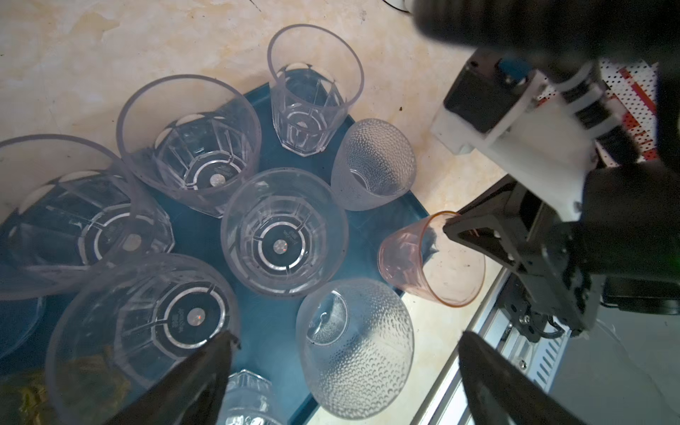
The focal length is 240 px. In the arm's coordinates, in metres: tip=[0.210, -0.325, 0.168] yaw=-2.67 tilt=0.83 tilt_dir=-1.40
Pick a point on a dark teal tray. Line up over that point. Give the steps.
Dark teal tray: pixel (272, 343)
Where the gripper would land: (294, 314)
Error right in the picture ≈ -0.019 m
Error up in the picture ≈ -0.023 m
Picture right, in the arm's axes = (cos(yaw), sin(yaw)) = (cos(-2.67), sin(-2.67)) = (-0.891, -0.454)
Picture up, in the arm's axes = (-sin(yaw), cos(yaw)) = (0.454, -0.891)
Move = error right * picture right + error up * picture up = -0.019 * (-0.891, -0.454) + (-0.023) * (0.454, -0.891) = (0.006, 0.029) m
New position = tip + move = (0.210, -0.325) + (0.006, 0.029) = (0.216, -0.296) m
Length of the move = sqrt(0.006^2 + 0.029^2) = 0.030 m
Already lined up (within 0.02 m)? 0.030 >= 0.02, so no
